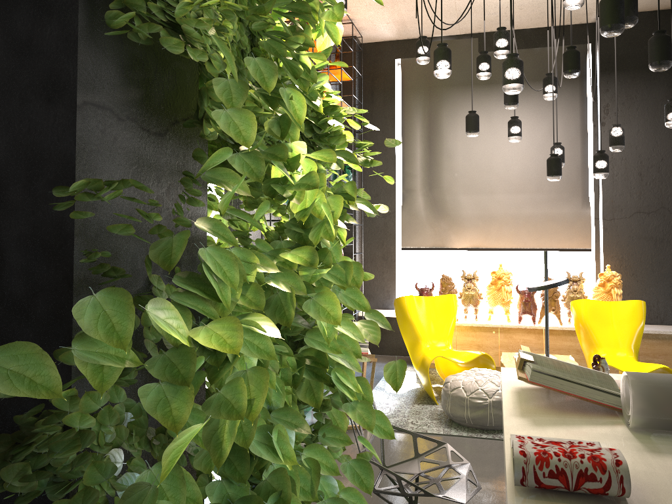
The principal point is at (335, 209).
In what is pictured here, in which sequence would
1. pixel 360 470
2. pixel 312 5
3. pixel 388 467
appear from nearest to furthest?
1. pixel 360 470
2. pixel 312 5
3. pixel 388 467

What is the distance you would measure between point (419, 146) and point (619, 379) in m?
4.74

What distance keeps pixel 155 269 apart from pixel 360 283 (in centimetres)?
47

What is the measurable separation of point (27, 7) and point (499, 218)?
6363 mm

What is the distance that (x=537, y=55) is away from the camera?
6.86 metres

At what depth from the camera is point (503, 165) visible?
691cm

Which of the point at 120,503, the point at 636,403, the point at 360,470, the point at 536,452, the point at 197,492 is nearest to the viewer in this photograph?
the point at 120,503

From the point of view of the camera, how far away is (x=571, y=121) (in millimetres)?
6729

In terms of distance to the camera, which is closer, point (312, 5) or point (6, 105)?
point (6, 105)

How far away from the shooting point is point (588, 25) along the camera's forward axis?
6.72m

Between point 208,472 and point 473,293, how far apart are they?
5.74m

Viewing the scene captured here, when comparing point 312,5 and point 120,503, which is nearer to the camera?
point 120,503

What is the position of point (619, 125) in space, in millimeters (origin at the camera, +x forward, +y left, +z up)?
(4979, -2435, 728)

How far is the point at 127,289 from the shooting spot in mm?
1147

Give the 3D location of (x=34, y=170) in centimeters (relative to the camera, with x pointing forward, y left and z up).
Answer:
(103, 54, 7)

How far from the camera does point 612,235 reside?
20.9 ft

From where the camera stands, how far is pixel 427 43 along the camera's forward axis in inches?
195

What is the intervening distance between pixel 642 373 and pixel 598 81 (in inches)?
208

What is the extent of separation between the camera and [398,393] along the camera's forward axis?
17.8 ft

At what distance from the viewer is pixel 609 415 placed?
219 cm

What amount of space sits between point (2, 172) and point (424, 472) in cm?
223

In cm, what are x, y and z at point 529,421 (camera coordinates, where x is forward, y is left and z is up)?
(211, -70, -77)

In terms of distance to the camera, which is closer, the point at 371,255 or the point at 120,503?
the point at 120,503
